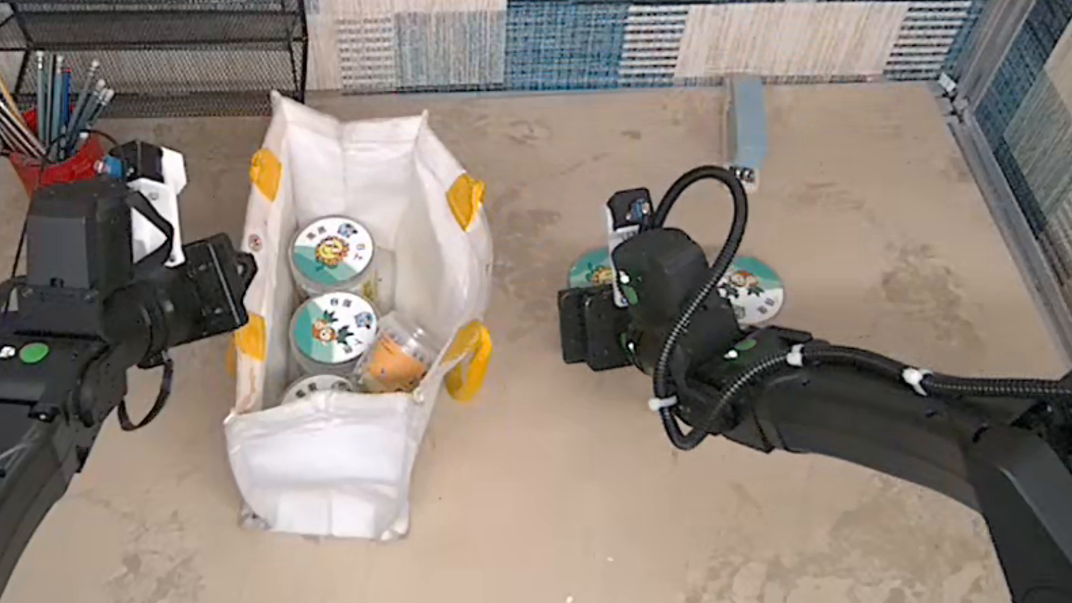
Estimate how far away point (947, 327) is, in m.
1.027
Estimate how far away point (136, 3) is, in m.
1.154
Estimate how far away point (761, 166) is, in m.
1.132
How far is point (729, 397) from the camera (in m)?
0.667
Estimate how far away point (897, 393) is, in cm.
58.1
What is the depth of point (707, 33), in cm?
121.6
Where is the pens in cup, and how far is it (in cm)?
(64, 117), 106.6 cm
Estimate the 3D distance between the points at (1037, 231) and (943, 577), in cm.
46.1
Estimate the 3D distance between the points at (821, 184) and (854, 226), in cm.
6.0
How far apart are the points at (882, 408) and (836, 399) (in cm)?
3.4
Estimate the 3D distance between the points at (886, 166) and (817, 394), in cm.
62.7
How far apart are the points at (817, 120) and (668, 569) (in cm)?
59.4
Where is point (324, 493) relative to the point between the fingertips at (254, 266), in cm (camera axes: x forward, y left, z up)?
7.4, -4.8, -20.1
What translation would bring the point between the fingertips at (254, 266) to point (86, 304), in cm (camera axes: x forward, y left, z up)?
-21.1, 6.1, -0.8
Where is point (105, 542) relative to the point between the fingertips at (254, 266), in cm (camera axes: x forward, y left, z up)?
9.0, 14.7, -24.9
